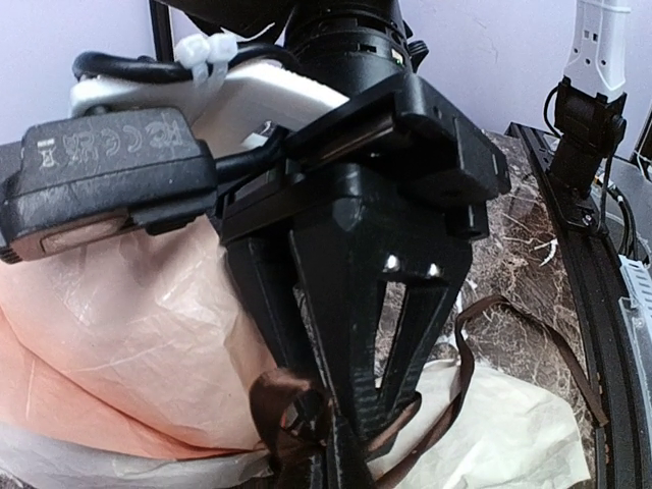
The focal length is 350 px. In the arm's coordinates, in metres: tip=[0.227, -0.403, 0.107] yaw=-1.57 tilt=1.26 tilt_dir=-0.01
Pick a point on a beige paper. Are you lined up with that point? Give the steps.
Beige paper: at (134, 354)
Where the gripper would land if lowered vertically: (320, 483)
Error right in the image ≈ -0.067 m
Error up in the image ≈ 0.022 m
Image right, in the arm's axes = (cos(yaw), sin(yaw)) = (cos(-1.57), sin(-1.57)) = (0.001, -1.000)
Image up, in the arm's axes = (-sin(yaw), cos(yaw)) = (1.000, 0.001)
Move = error right × image right + error up × image up = -0.067 × (0.001, -1.000) + 0.022 × (1.000, 0.001) = (0.022, 0.067) m
New position = tip + move = (0.227, -0.403) + (0.022, 0.067) = (0.249, -0.336) m
Length of the move = √(0.022² + 0.067²) = 0.071 m
Lined up (within 0.02 m)? 0.071 ≥ 0.02, so no
